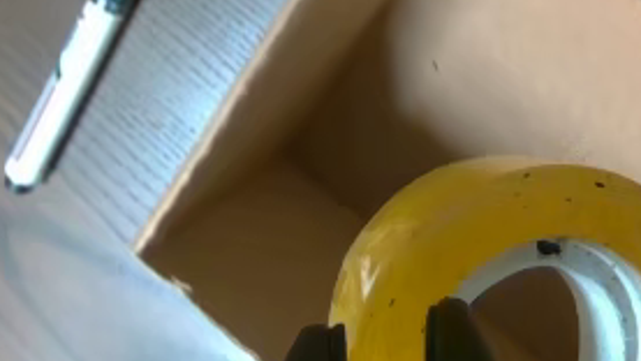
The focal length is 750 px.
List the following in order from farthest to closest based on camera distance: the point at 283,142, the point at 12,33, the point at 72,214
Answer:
the point at 72,214 → the point at 12,33 → the point at 283,142

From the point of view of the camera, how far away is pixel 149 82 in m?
0.311

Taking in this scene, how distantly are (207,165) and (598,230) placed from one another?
4.99 inches

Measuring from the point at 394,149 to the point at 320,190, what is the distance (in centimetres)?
3.5

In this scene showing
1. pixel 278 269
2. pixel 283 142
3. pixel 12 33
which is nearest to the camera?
pixel 278 269

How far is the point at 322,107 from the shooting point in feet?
0.939

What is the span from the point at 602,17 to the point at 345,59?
0.091 m

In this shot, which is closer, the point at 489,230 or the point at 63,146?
the point at 489,230

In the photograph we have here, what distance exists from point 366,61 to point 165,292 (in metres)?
0.145

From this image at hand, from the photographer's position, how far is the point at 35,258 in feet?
1.197

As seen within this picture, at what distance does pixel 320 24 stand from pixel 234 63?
100mm

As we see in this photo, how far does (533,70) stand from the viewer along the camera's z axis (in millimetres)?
256

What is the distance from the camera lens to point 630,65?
0.802ft

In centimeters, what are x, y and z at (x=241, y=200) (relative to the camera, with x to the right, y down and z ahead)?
(-2.7, 0.6, 26.6)

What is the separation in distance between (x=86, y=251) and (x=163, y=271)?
0.481ft

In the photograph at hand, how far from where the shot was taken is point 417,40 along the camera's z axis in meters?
0.265

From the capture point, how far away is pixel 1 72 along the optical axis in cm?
33.5

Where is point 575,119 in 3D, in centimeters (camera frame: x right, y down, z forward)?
(8.9, -2.2, 25.7)

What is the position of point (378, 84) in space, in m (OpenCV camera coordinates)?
(0.022, -0.036, 0.276)

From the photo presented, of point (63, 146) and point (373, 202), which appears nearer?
point (373, 202)

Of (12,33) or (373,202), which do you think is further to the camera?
(12,33)

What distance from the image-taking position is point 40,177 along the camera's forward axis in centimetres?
34.1

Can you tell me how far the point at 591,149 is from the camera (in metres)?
0.258
